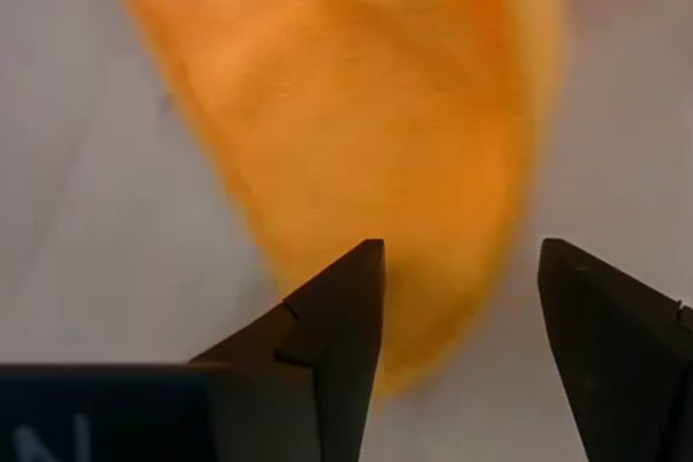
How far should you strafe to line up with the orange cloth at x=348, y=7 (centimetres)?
left: 2.6

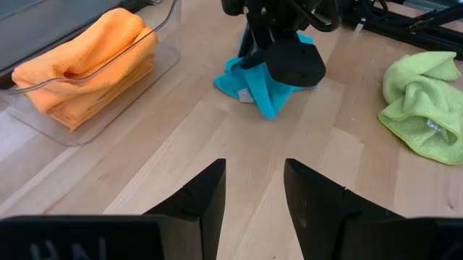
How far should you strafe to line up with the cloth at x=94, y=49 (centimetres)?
left: 17.5

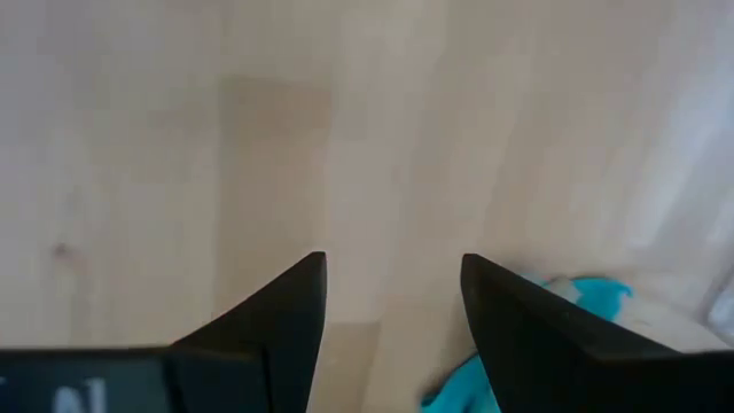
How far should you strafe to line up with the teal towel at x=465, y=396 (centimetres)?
right: 5.6

